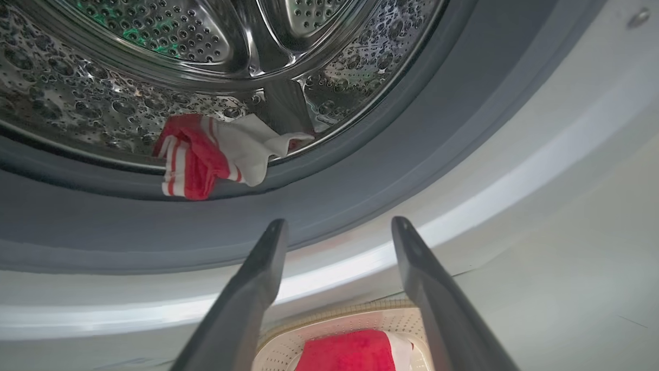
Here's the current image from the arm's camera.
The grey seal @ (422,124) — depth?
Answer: The grey seal @ (422,124) sits about 14 cm away.
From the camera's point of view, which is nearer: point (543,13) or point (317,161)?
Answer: Point (543,13), I think.
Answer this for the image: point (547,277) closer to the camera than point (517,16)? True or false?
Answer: False
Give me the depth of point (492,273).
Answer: 45 cm.
